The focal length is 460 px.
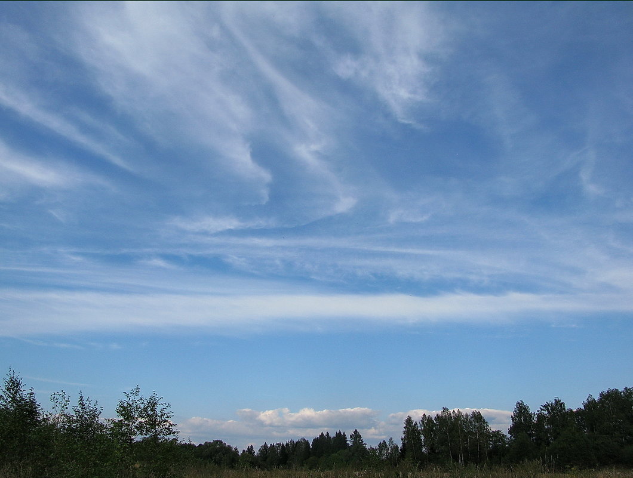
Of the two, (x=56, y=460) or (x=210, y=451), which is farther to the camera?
(x=210, y=451)

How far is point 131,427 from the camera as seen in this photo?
2061 centimetres

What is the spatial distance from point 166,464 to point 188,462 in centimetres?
328

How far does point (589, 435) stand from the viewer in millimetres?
73250

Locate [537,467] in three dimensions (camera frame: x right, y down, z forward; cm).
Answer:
(1315, 1359, 2723)

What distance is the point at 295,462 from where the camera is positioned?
40.1 metres

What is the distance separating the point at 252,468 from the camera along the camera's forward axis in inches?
1468

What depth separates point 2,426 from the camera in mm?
23562

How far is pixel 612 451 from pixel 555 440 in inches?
410

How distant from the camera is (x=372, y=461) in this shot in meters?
30.6

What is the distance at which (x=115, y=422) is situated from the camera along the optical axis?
795 inches

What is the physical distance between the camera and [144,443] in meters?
20.6

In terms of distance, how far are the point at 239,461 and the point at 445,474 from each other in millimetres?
18881

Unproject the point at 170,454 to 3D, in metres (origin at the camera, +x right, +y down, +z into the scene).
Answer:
(-6.68, 9.86, 20.97)

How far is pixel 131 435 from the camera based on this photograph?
20594mm

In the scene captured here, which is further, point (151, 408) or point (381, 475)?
point (381, 475)

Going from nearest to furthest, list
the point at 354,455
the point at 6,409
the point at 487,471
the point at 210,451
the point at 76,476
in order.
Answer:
the point at 76,476 → the point at 6,409 → the point at 487,471 → the point at 354,455 → the point at 210,451

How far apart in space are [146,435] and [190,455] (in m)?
3.99

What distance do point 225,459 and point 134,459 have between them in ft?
136

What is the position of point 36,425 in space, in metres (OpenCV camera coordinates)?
(-15.31, 10.19, 25.08)

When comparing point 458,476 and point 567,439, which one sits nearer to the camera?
point 458,476

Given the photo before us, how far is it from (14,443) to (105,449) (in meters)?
7.27

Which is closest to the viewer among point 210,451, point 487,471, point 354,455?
point 487,471
